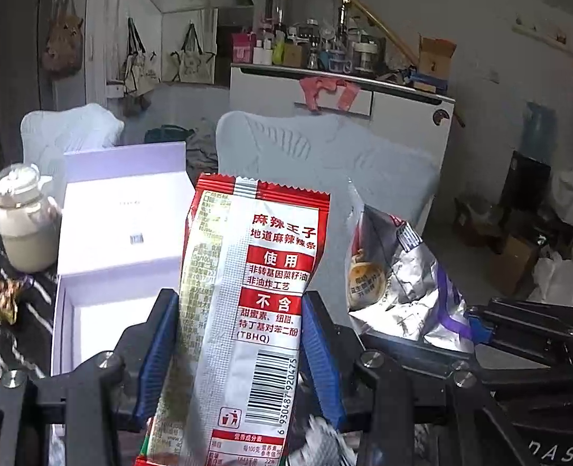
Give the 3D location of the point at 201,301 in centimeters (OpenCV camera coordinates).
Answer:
(-3.0, 2.5, 11.3)

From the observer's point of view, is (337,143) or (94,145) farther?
(337,143)

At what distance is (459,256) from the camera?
2030 millimetres

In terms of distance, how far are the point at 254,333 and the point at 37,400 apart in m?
0.076

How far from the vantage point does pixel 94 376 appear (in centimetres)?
6.6

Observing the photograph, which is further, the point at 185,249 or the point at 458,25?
the point at 458,25

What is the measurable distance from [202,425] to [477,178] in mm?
2747

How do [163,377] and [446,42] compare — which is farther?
[446,42]

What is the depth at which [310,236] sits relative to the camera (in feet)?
0.433

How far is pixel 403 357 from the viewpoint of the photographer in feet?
0.387

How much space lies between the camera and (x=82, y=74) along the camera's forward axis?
1.578m

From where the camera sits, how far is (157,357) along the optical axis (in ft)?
0.274

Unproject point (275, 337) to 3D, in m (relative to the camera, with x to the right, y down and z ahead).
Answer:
(-0.003, 0.038, 0.114)

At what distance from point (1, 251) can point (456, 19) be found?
9.230 ft

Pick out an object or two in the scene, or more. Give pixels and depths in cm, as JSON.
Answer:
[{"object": "open purple box", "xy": [111, 278], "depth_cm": 36.4}, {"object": "cream jar", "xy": [24, 231], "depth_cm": 34.8}]

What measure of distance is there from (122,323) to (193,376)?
303 millimetres

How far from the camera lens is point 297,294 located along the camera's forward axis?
121 mm

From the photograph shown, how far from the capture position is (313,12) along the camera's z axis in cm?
163.9
